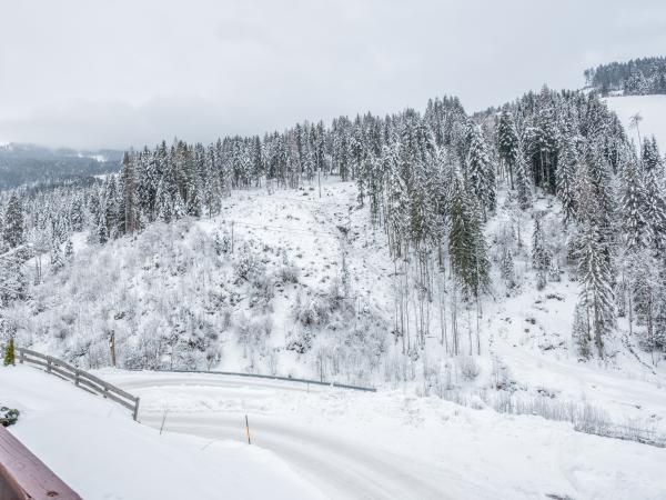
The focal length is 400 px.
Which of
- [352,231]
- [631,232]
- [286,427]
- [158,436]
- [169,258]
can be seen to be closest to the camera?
[158,436]

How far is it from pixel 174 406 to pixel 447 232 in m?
48.6

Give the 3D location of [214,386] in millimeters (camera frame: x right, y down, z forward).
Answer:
(-7310, 8408, 24578)

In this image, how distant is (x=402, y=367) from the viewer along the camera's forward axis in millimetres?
43250

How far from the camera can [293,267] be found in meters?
55.5

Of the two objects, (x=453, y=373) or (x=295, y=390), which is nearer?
(x=295, y=390)

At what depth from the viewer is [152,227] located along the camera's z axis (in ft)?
219

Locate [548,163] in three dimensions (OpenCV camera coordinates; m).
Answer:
(38.67, -15.41, 71.19)

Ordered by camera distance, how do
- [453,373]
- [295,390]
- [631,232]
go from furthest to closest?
[631,232] → [453,373] → [295,390]

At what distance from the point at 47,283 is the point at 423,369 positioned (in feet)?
186

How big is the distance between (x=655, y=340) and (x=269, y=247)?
48.6 metres

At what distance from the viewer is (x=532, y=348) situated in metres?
45.0

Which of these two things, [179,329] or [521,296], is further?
[521,296]

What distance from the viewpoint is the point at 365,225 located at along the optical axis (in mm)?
77938

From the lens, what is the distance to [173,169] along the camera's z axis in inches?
2963

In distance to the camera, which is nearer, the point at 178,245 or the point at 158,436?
the point at 158,436

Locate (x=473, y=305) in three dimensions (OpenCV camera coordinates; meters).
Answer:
(19.01, 7.44, 53.81)

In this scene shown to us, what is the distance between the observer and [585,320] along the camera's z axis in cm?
4538

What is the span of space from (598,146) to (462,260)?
147 ft

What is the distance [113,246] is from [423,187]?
52.3 meters

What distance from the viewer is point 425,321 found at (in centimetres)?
5194

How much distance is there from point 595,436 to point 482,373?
28.5 metres

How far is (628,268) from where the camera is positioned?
47469 mm
